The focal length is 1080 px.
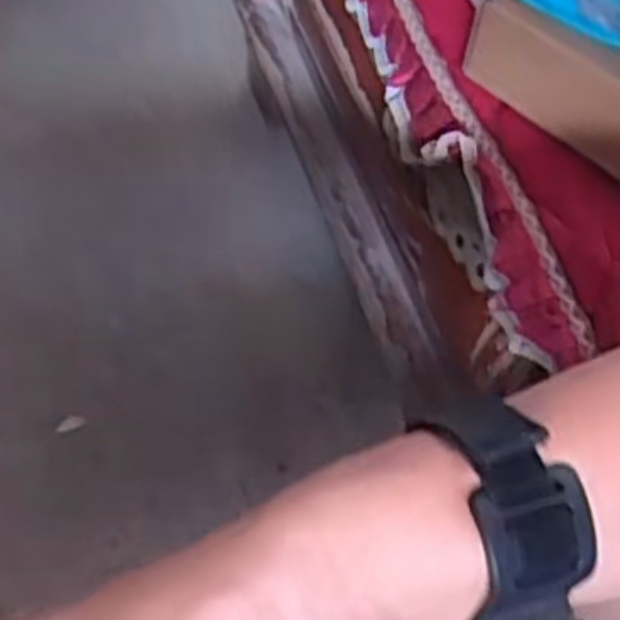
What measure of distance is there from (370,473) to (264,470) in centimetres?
64.1

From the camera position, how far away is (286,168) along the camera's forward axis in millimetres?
1170

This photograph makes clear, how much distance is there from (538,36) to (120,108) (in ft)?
2.377

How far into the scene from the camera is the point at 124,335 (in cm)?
106.5

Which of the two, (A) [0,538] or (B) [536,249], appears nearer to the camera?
(B) [536,249]

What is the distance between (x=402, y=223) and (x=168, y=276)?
0.466 meters

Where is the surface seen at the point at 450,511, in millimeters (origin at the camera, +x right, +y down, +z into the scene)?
(38, 54, 294)

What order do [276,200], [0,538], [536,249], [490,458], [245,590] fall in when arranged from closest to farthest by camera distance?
[245,590] → [490,458] → [536,249] → [0,538] → [276,200]

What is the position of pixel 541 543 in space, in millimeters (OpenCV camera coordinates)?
(64, 64, 294)

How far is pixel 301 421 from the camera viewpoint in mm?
928

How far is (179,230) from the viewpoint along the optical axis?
122.8 centimetres

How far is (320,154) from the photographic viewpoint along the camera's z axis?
0.998 m

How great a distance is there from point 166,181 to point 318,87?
27.8 cm

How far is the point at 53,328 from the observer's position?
3.564ft

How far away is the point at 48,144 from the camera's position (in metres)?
1.232

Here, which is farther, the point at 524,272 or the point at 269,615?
the point at 524,272

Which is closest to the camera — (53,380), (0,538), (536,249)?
(536,249)

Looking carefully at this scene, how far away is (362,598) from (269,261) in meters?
0.946

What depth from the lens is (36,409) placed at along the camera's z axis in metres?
1.026

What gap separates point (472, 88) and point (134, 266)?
60.7cm

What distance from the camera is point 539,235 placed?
2.172 feet

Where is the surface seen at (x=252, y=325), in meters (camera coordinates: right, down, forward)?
(-0.053, 0.014, 1.024)

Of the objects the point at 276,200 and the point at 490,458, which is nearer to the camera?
the point at 490,458
